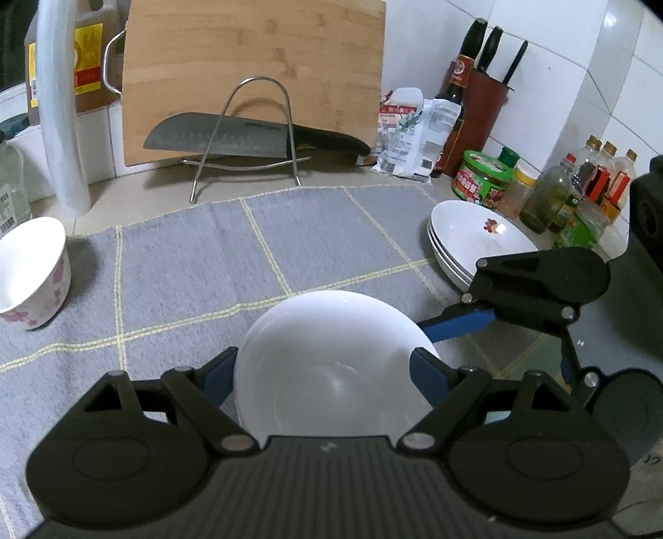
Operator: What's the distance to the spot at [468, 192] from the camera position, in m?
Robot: about 0.486 m
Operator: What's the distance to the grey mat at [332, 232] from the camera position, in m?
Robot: about 0.349 m
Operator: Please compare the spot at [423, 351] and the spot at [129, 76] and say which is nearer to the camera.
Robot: the spot at [423, 351]
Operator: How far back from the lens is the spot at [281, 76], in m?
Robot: about 0.317 m
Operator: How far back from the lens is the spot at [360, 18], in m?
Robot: about 0.321 m
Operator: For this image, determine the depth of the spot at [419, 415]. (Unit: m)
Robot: about 0.149 m
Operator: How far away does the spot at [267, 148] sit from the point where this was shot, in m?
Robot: about 0.350 m
